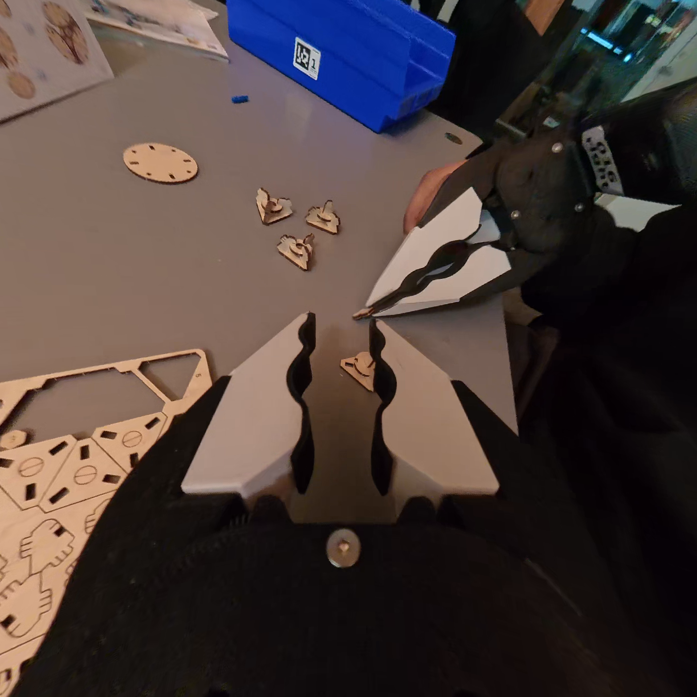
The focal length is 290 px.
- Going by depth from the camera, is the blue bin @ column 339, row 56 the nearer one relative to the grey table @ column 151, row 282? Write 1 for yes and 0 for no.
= 0
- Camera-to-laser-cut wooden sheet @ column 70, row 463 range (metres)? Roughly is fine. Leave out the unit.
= 0.13
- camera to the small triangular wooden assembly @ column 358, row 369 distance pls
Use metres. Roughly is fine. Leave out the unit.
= 0.19
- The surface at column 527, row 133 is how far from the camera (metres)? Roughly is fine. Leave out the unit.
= 3.06
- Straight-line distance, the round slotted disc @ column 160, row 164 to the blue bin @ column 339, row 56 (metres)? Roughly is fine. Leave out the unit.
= 0.30
